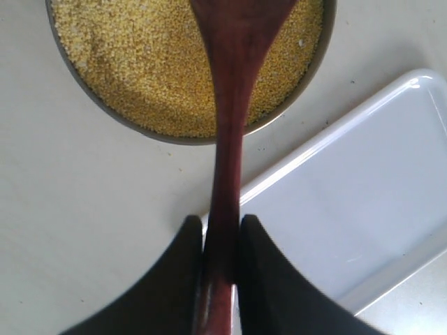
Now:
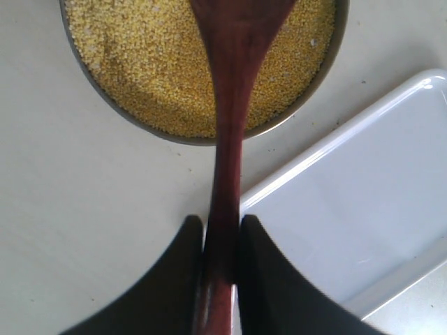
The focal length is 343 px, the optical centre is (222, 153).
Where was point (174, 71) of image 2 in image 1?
[162, 70]
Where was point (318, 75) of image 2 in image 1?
[306, 76]
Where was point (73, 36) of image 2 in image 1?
[59, 34]
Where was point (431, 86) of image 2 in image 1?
[418, 85]
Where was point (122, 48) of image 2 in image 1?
[109, 46]
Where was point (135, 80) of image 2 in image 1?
[122, 79]
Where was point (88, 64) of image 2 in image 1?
[74, 62]
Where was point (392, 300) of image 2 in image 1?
[380, 298]
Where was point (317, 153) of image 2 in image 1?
[306, 152]
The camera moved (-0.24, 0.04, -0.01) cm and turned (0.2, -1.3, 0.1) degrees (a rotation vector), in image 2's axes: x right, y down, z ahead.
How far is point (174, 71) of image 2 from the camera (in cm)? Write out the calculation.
In image 1: (162, 70)
Lens distortion: small
Without the rotation = (162, 70) rotated by (-0.2, 1.3, -0.1) degrees = (170, 72)
Shift in x = 170 - 174 = -4 px, too small to triangulate
Estimated depth ≈ 19.7 cm
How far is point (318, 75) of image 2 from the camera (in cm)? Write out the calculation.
In image 1: (306, 76)
Lens distortion: small
Without the rotation = (306, 76) rotated by (-0.2, 1.3, -0.1) degrees = (314, 77)
Shift in x = 314 - 318 = -4 px, too small to triangulate
Estimated depth ≈ 20.6 cm
